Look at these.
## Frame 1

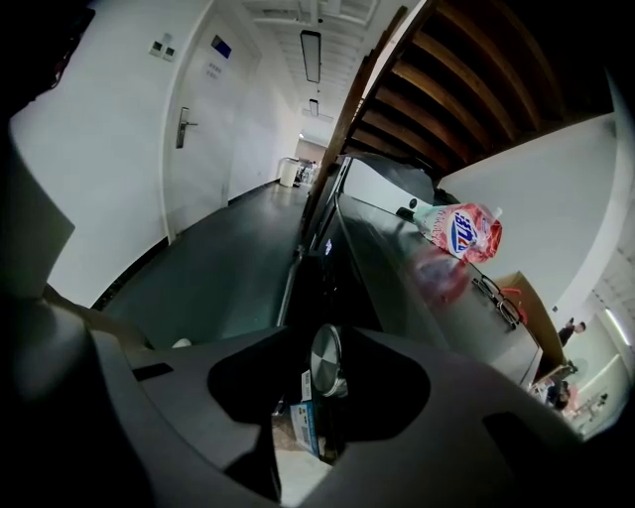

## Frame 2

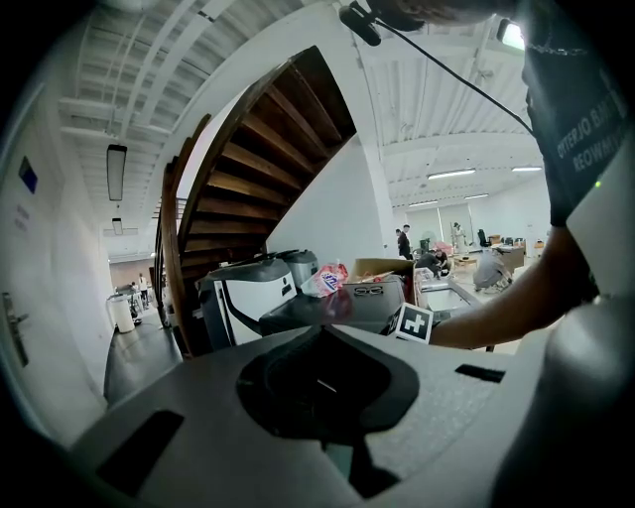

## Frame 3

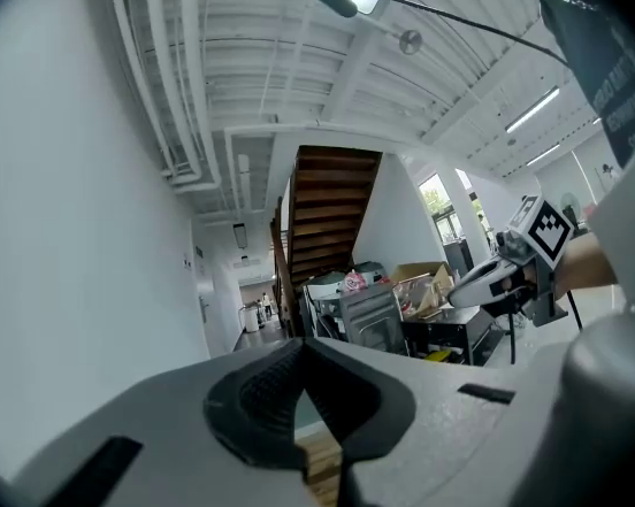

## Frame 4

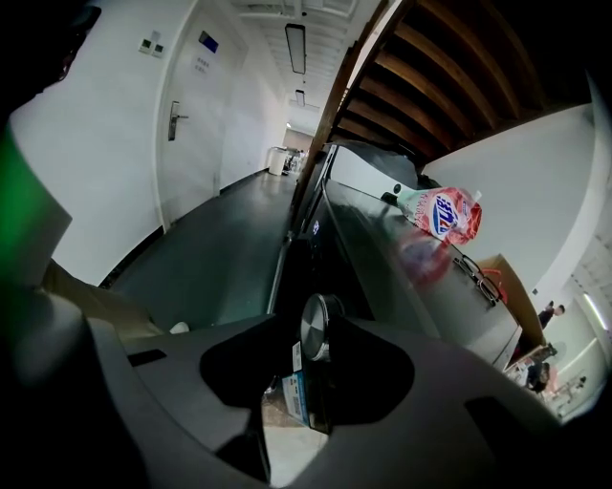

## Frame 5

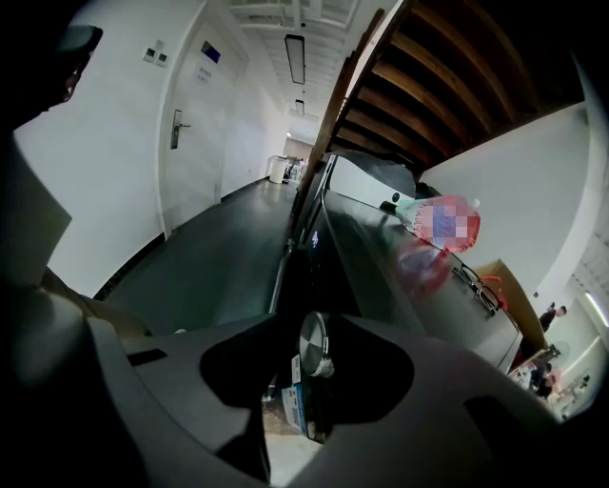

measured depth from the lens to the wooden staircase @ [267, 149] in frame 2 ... 3.9 ft
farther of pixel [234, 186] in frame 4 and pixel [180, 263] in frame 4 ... Pixel [234, 186] in frame 4
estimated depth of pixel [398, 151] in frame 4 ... 2.0 ft
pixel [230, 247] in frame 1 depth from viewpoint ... 4.4 ft
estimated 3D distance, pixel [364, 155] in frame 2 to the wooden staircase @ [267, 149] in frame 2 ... 4.0 ft
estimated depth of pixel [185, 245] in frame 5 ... 3.7 ft
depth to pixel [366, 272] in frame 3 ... 8.0 ft
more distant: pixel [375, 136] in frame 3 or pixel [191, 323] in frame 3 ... Pixel [375, 136] in frame 3
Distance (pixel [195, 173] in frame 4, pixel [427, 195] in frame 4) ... 6.5 ft
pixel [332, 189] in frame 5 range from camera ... 2.6 ft
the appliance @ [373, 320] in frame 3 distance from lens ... 4.2 ft
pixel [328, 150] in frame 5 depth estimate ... 5.5 ft
